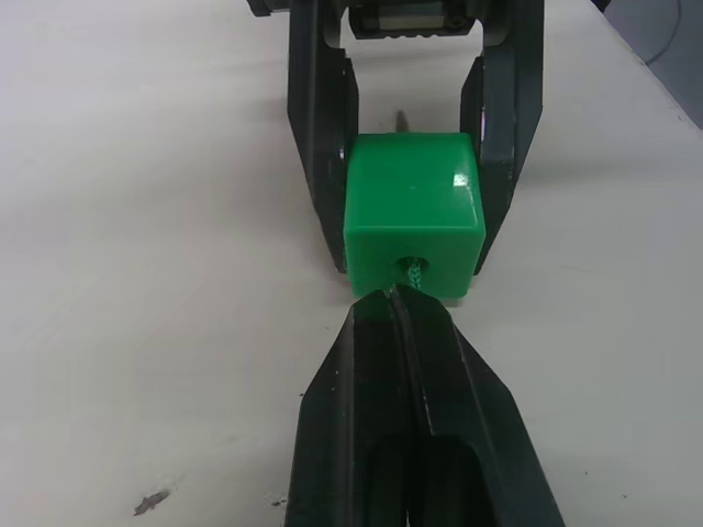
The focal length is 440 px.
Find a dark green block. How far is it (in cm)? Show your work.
Position in the image: (414, 215)
Edges: (345, 216), (483, 216)
Size in pixels = 483 - 345 = 138 px
Real size ~ 2.9 cm
Distance = focal length * real size / size in pixels = 440 * 2.9 / 138 = 9.2 cm
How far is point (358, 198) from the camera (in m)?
0.10
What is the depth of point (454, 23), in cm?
11.3
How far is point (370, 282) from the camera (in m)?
0.10
